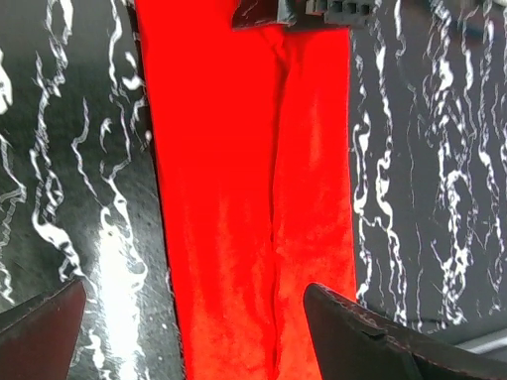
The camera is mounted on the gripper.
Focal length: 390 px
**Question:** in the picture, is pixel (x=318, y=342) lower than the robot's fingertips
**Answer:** yes

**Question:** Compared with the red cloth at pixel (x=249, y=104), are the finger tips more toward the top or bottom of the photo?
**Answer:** bottom

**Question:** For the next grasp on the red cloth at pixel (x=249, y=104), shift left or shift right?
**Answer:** right

